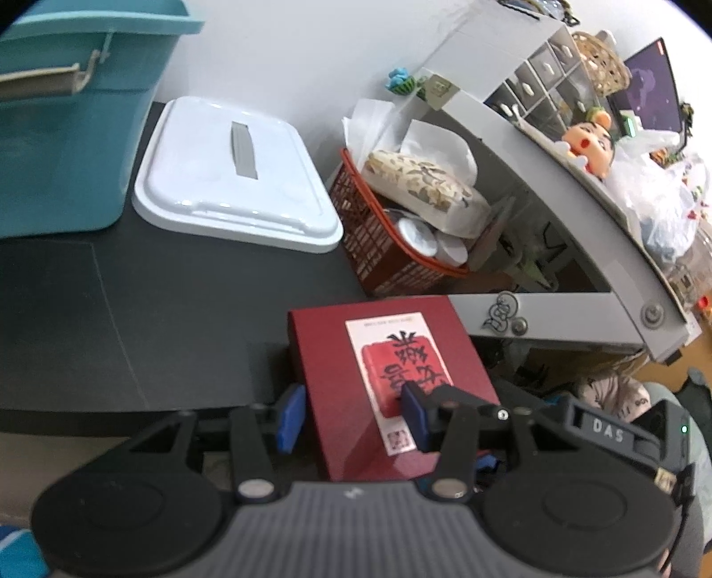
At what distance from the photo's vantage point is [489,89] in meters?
0.305

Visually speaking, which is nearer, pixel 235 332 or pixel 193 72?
pixel 235 332

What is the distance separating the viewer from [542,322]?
0.803 ft

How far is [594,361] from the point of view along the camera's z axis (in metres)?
0.793

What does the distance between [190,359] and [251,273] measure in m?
0.090

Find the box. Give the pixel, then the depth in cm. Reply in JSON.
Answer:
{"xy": [387, 382], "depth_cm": 17.5}

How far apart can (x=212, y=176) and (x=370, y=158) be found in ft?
0.645

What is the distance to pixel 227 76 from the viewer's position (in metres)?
0.336

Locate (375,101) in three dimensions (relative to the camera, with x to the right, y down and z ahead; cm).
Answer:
(3.2, -29.8, 38.9)

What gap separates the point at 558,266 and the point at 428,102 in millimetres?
941

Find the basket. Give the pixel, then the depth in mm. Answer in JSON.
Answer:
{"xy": [392, 248], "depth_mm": 326}

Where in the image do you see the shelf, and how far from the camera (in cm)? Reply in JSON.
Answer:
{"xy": [556, 177], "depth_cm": 23.8}

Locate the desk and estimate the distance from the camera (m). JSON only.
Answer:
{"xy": [169, 311], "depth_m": 0.181}

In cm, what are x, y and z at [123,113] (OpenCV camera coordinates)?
(-12.5, -11.0, 12.1)

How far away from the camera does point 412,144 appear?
0.371m

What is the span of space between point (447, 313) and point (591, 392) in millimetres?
712

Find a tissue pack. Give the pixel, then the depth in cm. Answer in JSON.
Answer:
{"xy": [423, 190], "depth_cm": 31.4}

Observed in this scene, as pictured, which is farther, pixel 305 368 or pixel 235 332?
pixel 235 332

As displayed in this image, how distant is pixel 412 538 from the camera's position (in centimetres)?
4.7

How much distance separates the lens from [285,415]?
105 mm

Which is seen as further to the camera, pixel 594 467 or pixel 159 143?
pixel 159 143

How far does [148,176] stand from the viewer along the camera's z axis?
0.688 feet

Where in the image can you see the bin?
[66,133]
